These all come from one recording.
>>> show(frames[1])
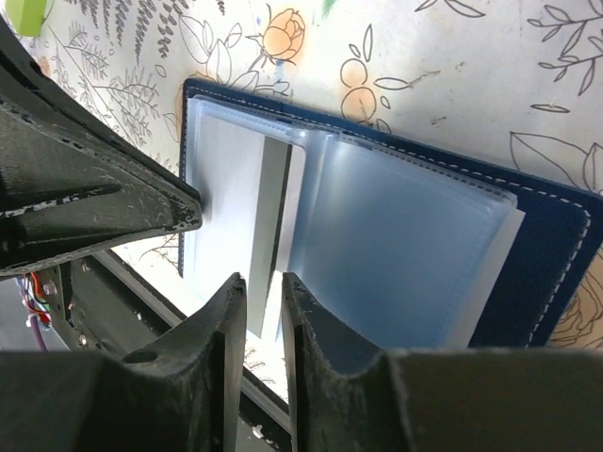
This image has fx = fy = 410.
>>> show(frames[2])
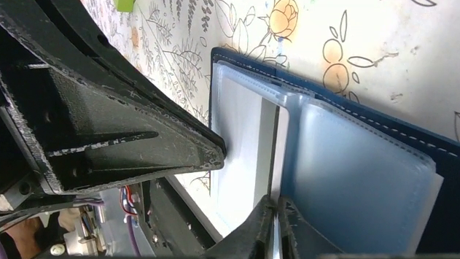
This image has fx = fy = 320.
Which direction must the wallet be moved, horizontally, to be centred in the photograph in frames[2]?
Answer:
Left.
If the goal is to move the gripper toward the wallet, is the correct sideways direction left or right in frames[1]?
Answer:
Right.
